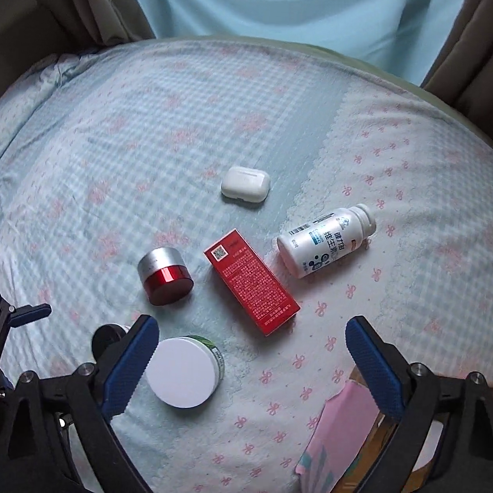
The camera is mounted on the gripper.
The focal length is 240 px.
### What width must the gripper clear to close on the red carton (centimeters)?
Maybe 4.2 cm.

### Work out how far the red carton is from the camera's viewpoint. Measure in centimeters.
Somewhere near 22.5 cm.

